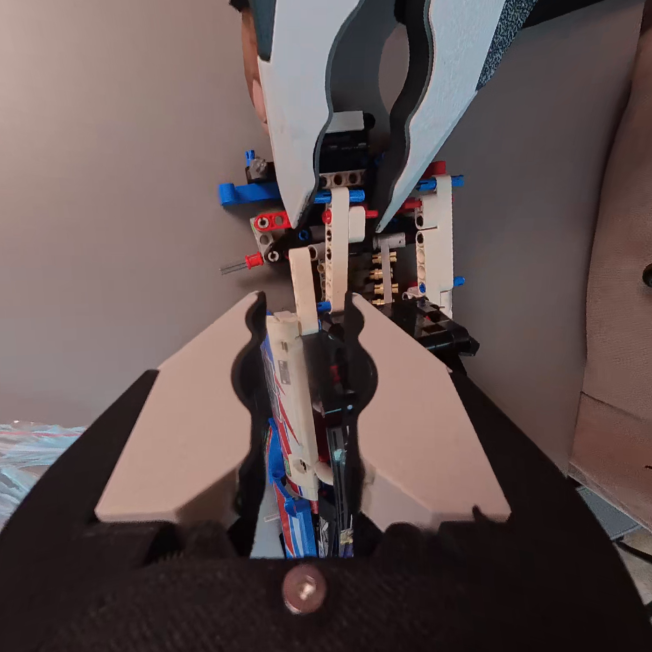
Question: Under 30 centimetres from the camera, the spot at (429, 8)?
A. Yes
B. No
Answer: A.

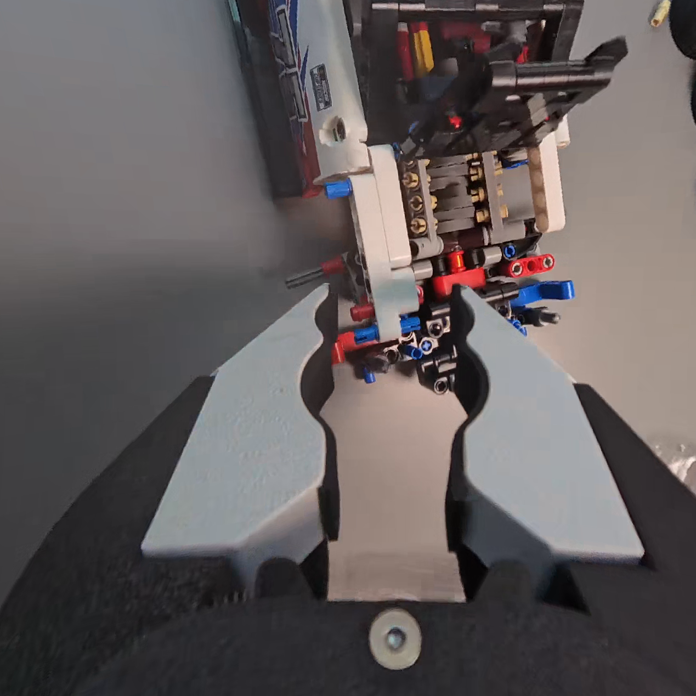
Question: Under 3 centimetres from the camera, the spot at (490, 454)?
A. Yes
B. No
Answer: B.

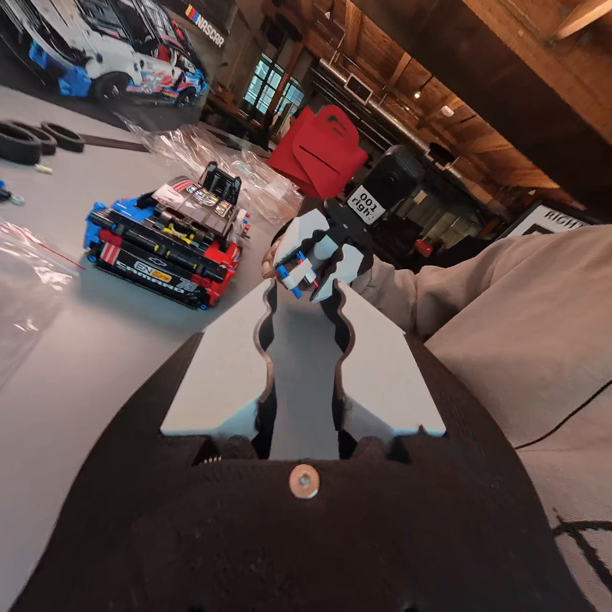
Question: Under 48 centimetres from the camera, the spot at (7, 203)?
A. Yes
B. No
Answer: A.

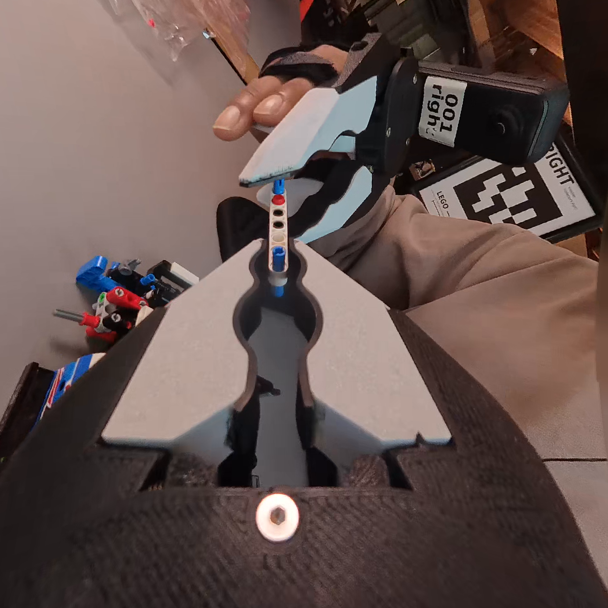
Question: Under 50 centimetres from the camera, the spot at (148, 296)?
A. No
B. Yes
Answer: B.

